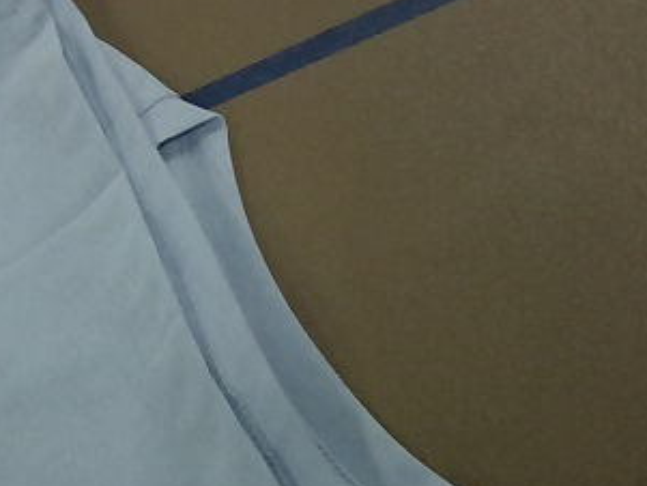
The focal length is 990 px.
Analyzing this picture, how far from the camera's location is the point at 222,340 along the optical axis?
0.927 feet

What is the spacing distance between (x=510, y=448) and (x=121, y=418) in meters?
0.112

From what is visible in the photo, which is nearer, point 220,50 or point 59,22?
point 220,50

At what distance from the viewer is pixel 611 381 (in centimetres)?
24.6

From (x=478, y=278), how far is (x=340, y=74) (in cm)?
8.5

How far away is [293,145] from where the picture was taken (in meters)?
0.310

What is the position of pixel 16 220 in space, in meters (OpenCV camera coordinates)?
(-0.105, -0.008, 0.334)

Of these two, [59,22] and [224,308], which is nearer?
[224,308]

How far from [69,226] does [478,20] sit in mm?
144

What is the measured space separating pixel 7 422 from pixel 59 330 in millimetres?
33

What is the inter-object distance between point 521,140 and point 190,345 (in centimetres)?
11.0

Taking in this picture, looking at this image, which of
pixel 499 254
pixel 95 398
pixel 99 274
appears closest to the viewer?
pixel 499 254

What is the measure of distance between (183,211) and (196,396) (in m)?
0.061

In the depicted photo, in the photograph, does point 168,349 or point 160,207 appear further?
point 160,207

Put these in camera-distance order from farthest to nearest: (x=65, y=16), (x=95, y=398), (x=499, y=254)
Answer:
(x=65, y=16), (x=95, y=398), (x=499, y=254)

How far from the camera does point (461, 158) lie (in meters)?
0.288

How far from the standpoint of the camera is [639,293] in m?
0.254

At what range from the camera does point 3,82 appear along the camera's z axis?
36.5cm

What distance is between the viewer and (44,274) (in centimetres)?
32.0

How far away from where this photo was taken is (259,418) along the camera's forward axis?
268 mm

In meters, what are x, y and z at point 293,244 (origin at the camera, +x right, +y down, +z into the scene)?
(-0.009, 0.000, 0.294)

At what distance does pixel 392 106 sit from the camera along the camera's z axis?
30.3 cm

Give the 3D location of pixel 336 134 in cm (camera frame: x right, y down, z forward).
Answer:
(0.4, -3.3, 30.6)
